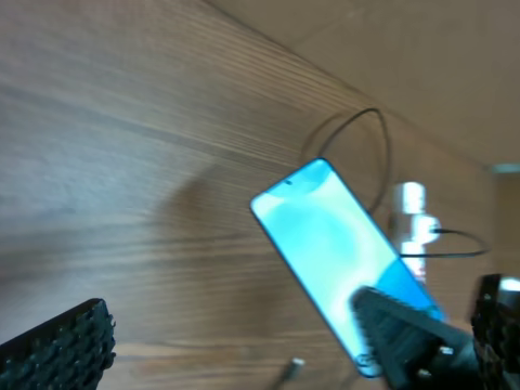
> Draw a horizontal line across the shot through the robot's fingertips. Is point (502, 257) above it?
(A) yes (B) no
A
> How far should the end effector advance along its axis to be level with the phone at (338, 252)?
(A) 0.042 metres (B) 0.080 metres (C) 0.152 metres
C
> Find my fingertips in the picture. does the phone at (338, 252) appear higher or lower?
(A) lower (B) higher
B
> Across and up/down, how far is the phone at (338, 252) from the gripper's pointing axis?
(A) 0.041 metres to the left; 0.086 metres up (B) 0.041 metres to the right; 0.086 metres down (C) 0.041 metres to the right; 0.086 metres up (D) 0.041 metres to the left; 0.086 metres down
B
